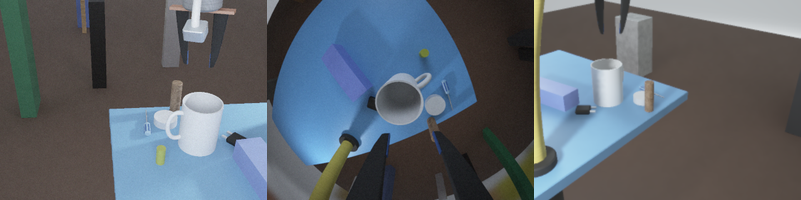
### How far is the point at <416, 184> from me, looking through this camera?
About 2068 millimeters.

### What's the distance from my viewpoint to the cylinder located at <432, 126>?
About 272 millimeters.

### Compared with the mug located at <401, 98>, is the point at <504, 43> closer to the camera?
No.

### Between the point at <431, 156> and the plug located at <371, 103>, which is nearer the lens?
The plug located at <371, 103>.

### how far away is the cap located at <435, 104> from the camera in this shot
About 283 millimeters.

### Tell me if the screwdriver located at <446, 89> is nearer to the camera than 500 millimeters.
Yes.

